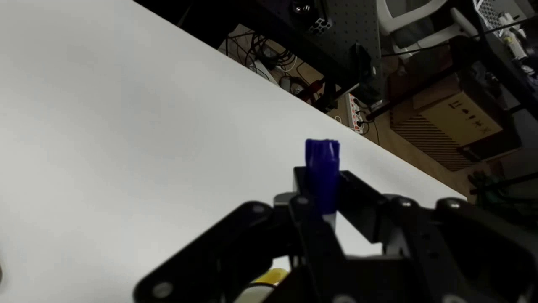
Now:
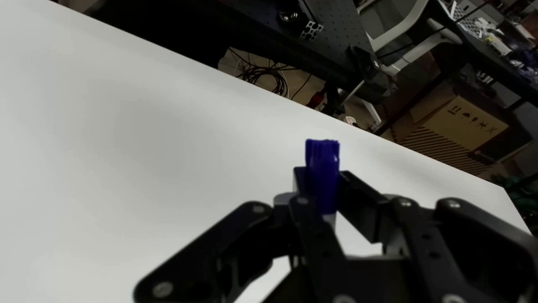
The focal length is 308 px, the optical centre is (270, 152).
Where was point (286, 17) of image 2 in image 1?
[298, 9]
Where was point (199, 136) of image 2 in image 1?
[196, 122]
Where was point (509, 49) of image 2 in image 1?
[524, 54]
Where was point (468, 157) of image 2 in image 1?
[456, 151]
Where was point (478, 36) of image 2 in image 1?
[498, 34]
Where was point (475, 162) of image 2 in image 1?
[461, 157]
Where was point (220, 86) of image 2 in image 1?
[223, 72]
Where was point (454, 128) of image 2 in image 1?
[450, 122]
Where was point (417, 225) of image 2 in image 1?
on the gripper
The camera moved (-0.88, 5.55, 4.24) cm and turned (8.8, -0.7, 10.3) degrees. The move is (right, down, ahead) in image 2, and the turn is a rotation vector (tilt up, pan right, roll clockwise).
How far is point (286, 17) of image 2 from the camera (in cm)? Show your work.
Match in image 1: (298, 9)
Lens distortion: small
Corrected for the turn = (298, 9) rotated by (-8.8, 0.7, -10.3) degrees = (280, 60)
Disparity in y = 60 - 17 = 43 px
Pixels from centre = 60 - 152 = -92 px
Depth = (focal length * move down - pixels from centre * move ahead) / disparity = (308 * 5.55 - (-92) * 4.24) / 43 = (1709.4 - (-390.08)) / 43 = 2099.48 / 43 = 48.8 cm
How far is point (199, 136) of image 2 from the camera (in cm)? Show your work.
Match in image 1: (196, 122)
Lens distortion: small
Corrected for the turn = (196, 122) rotated by (-8.8, 0.7, -10.3) degrees = (200, 183)
Disparity in y = 183 - 136 = 47 px
Pixels from centre = 183 - 152 = 31 px
Depth = (focal length * move down - pixels from centre * move ahead) / disparity = (308 * 5.55 - 31 * 4.24) / 47 = (1709.4 - 131.44) / 47 = 1577.96 / 47 = 33.6 cm
